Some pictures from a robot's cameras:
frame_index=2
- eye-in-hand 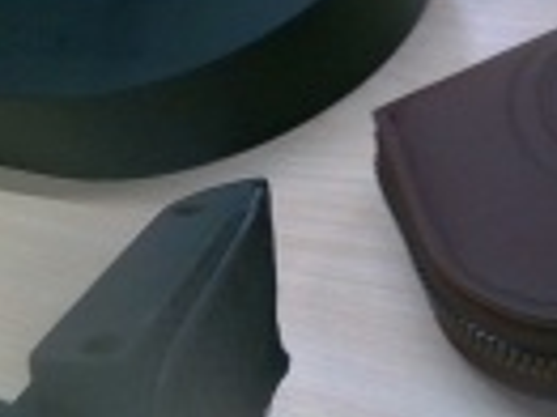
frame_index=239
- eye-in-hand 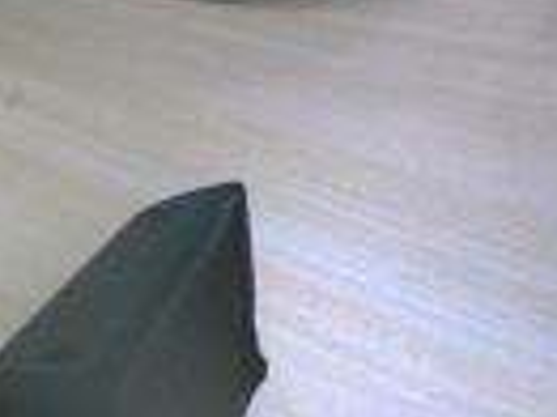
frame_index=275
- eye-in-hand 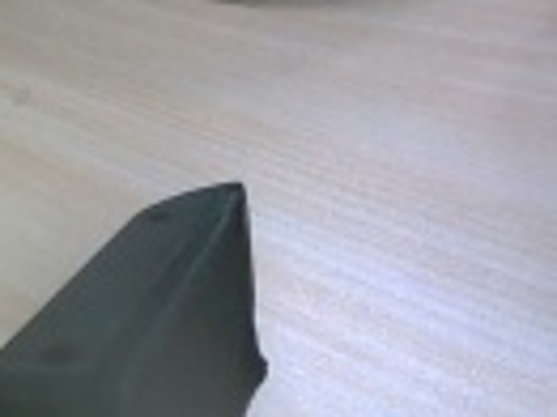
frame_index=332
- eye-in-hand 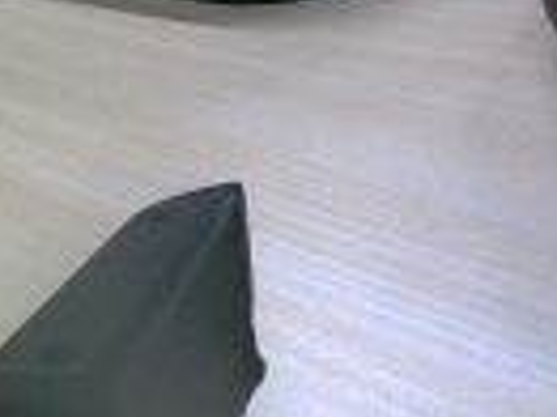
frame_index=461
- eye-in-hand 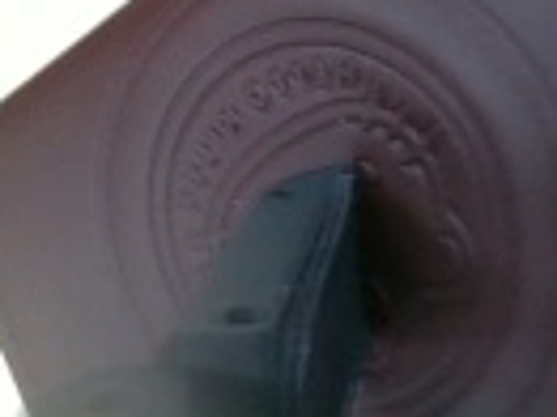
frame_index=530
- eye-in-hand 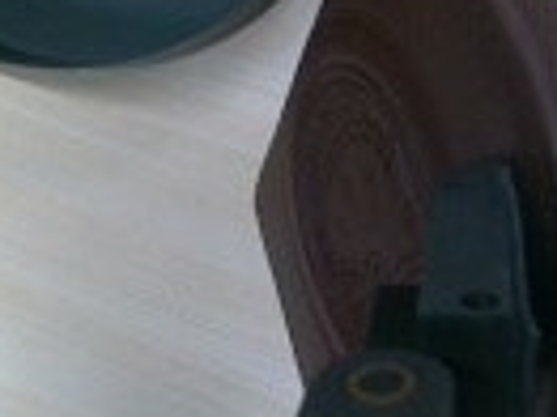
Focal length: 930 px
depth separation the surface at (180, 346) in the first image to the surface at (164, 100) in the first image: 158 mm
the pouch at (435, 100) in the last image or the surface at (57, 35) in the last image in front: The pouch at (435, 100) in the last image
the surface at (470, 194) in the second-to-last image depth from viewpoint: 100 mm
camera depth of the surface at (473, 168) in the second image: 182 mm
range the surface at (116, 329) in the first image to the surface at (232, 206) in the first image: 24 mm
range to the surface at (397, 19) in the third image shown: 215 mm
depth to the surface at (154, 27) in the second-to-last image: 118 mm
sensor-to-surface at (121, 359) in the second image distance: 72 mm
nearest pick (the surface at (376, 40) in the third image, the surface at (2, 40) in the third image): The surface at (376, 40) in the third image
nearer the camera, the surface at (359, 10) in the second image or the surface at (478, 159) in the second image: The surface at (478, 159) in the second image
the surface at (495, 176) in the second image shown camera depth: 179 mm
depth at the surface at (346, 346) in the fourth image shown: 176 mm
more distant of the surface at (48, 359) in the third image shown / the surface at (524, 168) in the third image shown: The surface at (524, 168) in the third image shown
